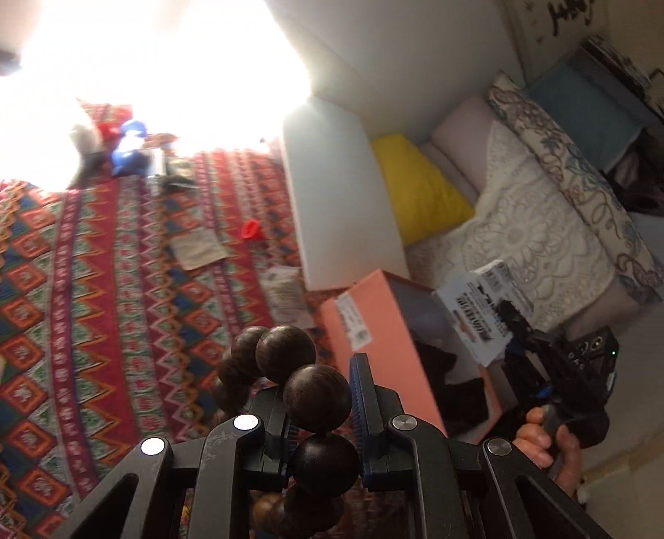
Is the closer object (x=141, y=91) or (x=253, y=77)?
(x=141, y=91)

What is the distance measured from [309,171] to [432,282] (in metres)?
0.459

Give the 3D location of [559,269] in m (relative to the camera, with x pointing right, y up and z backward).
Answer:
(0.566, 0.022, -0.619)

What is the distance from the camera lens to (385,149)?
0.805 meters

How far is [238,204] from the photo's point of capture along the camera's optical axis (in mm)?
508

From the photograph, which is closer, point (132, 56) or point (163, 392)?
point (163, 392)

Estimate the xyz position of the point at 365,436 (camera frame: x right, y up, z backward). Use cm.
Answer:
(0.8, -3.8, -6.8)

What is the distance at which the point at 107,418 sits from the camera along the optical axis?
7.73 inches

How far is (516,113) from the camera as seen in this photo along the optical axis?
28.60 inches

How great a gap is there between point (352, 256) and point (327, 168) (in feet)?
0.642

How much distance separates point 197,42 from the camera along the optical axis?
17.52 inches

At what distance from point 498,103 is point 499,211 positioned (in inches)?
15.23

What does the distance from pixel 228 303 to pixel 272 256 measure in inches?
5.60

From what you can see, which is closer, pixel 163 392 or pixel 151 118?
pixel 163 392

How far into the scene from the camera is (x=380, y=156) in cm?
78.8

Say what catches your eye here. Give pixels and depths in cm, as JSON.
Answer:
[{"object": "open pink box", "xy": [374, 344], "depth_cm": 44.0}]

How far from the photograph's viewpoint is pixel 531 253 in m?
0.663

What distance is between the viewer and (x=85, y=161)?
27.9 centimetres
